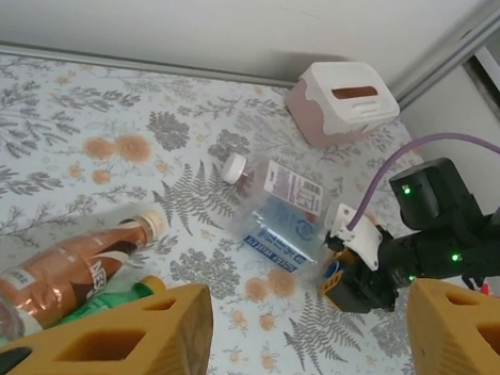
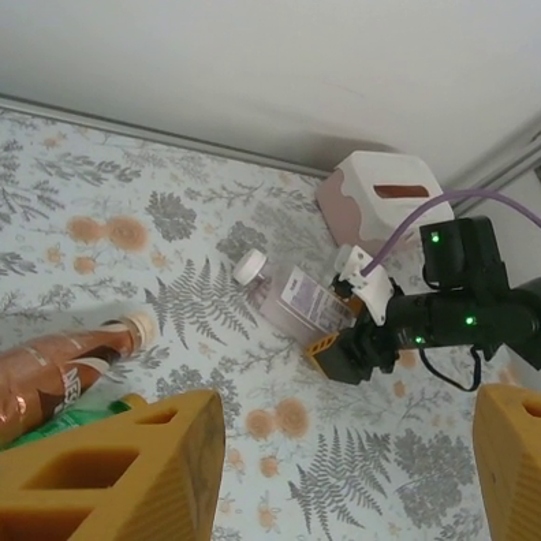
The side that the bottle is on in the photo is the left.
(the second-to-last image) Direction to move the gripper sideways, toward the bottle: left.
